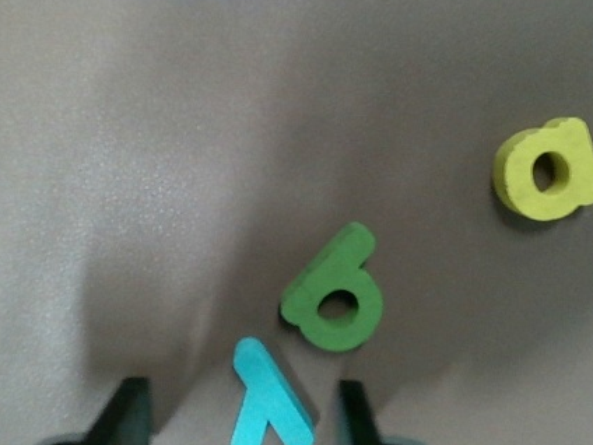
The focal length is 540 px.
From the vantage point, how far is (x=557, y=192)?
147 mm

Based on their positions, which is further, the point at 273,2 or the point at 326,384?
the point at 326,384

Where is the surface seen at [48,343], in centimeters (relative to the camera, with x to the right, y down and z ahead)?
(-7.1, 3.5, 15.3)

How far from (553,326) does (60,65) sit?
0.156 meters

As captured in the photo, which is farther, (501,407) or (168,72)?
(501,407)

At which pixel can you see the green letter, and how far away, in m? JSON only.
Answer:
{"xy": [336, 290], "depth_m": 0.152}

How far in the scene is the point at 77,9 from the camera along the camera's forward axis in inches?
5.41

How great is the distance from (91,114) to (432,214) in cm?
9.7

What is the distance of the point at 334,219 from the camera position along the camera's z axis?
15.1cm

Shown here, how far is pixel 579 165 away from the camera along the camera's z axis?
0.144 meters

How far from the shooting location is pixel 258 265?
152 mm

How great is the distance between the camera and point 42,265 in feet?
0.489

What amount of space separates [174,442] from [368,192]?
0.093 meters

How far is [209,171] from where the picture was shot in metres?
0.147

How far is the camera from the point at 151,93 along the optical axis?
0.142 meters

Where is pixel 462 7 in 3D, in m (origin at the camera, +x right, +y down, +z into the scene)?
(0.044, -0.057, 0.142)

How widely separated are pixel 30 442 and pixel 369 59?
147mm
